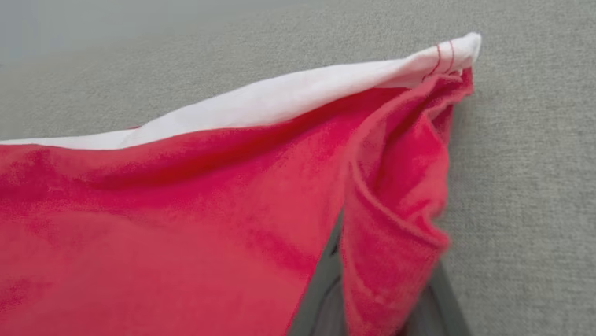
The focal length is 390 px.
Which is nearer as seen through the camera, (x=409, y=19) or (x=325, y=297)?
(x=325, y=297)

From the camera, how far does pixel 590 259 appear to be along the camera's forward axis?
0.332 ft

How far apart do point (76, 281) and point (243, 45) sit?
18.6 centimetres

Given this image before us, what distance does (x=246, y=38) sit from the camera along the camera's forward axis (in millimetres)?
296

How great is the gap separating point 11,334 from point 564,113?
219 millimetres

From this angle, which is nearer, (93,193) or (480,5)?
(93,193)

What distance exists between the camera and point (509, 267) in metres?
0.110

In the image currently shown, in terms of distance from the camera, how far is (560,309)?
9.7cm

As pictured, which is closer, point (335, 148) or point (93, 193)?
point (335, 148)

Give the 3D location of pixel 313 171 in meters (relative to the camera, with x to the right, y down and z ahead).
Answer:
(0.006, 0.001, 0.147)

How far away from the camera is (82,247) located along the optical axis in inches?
6.62

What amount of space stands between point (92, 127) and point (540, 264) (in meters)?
0.270

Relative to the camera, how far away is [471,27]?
0.201 metres

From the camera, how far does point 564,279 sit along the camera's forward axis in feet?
0.331

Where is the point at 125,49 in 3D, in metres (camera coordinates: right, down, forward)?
(-0.147, -0.103, 0.364)

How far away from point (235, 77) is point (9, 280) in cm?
14.8

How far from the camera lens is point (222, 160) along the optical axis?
170mm

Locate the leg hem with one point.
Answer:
(386, 254)
